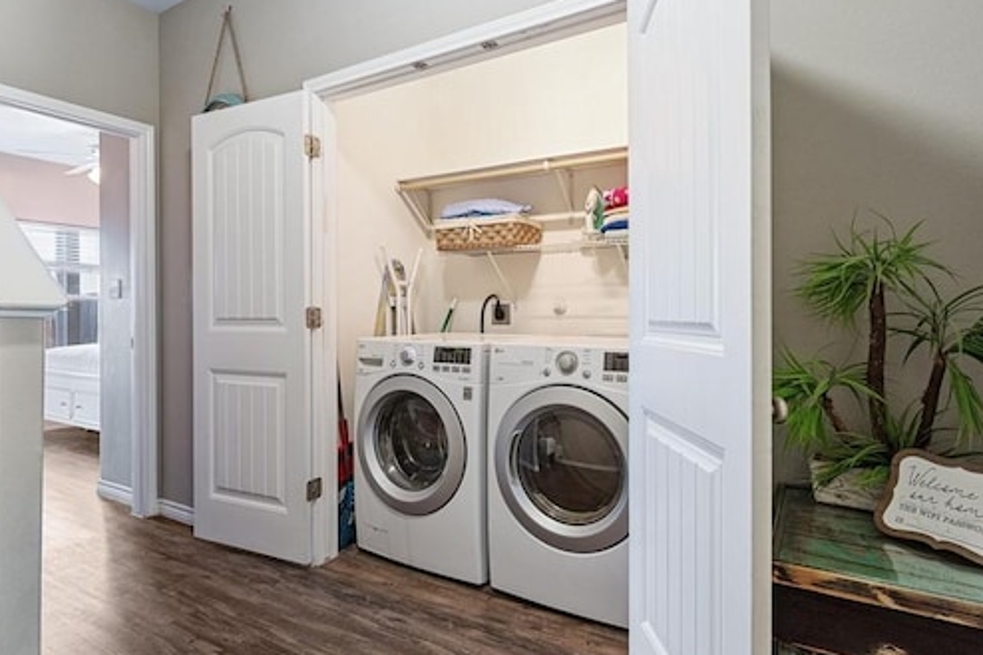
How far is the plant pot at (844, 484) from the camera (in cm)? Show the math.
Edge pixels: (809, 469), (884, 483)
Physical span: about 17.6 cm
Apparent span = sqrt((884 - 809)^2 + (483 - 469)^2) = 76 px
Focal length: about 550 px
Distance = focal length * physical span / apparent span = 550 * 17.6 / 76 = 127.4 cm
